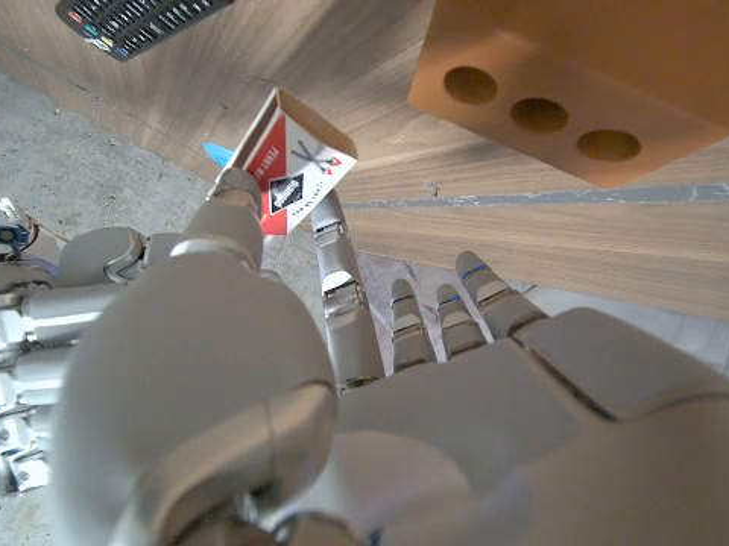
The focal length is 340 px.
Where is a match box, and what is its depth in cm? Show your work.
Position in the image: (289, 160)
Edges: (243, 138), (322, 198)
Size in pixels = √((322 - 243)² + (198 - 138)²) = 99 px
Real size ≈ 3.6 cm
Depth = focal length × real size / size in pixels = 340 × 3.6 / 99 = 12.4 cm
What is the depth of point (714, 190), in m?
0.184
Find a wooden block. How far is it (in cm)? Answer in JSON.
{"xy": [591, 76], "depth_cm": 10.4}
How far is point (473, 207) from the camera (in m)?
0.331
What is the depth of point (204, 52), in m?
0.257
